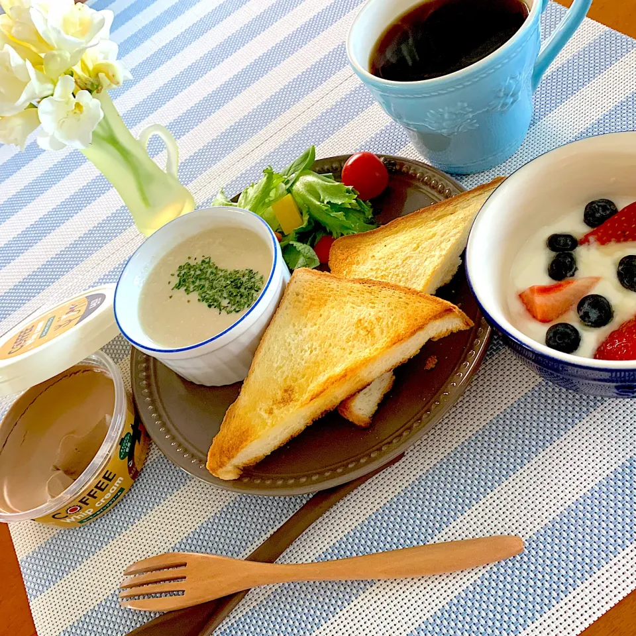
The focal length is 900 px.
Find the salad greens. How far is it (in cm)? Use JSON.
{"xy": [311, 205], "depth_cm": 53.5}
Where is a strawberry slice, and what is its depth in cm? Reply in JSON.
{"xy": [556, 297], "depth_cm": 40.1}
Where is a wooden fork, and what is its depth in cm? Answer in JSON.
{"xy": [248, 576], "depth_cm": 43.3}
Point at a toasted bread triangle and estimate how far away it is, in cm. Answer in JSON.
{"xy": [322, 358], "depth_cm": 46.9}
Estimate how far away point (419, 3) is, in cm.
51.2
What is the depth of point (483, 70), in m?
0.452
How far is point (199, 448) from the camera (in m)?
0.477
